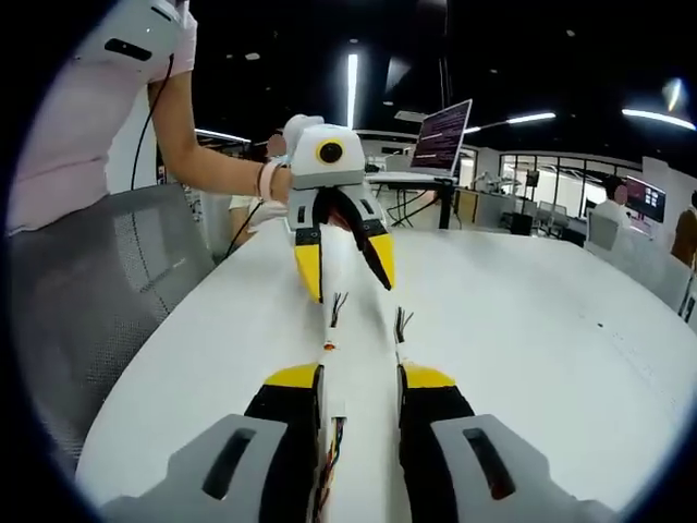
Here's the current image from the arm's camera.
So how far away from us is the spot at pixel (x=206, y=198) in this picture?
32.1 inches.
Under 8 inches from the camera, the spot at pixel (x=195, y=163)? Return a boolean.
False
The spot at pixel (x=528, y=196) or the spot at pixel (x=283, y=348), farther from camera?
The spot at pixel (x=528, y=196).
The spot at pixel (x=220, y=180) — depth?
11.7 inches.
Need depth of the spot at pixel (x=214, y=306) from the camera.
9.3 inches.
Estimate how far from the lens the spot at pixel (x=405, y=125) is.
190.7 inches.
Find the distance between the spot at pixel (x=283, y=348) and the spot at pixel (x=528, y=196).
233.9 inches.
